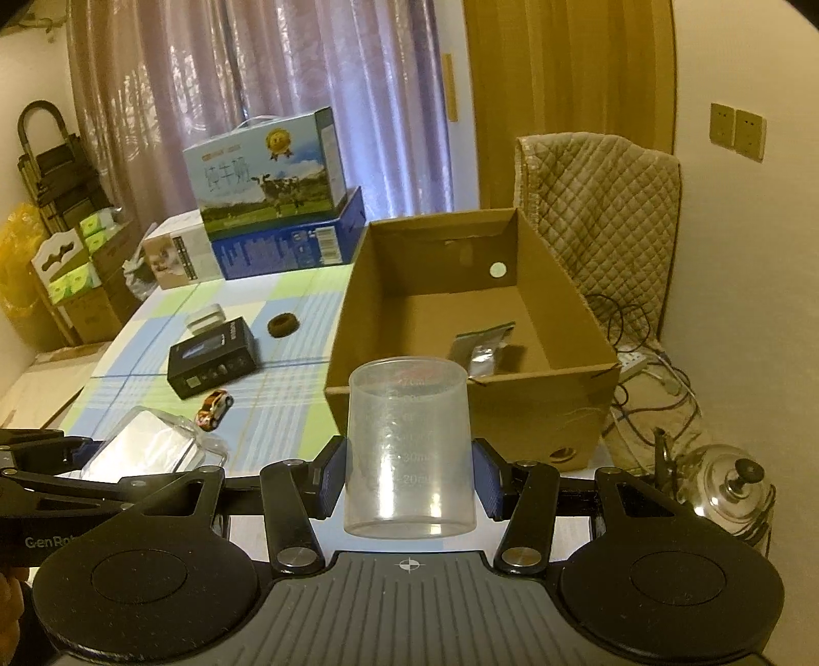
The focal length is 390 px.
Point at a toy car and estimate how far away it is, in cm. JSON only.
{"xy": [217, 403], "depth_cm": 43.7}
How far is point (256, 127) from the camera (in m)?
0.54
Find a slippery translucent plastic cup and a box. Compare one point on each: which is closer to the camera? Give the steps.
Slippery translucent plastic cup: at (410, 484), depth ≈ 11.9 cm
Box: at (430, 278), depth ≈ 56.6 cm
Depths: 11.9 < 56.6
Answer: slippery translucent plastic cup
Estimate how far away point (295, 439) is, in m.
0.40
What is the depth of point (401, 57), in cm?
116.6
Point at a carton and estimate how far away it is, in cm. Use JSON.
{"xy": [277, 169], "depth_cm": 58.9}
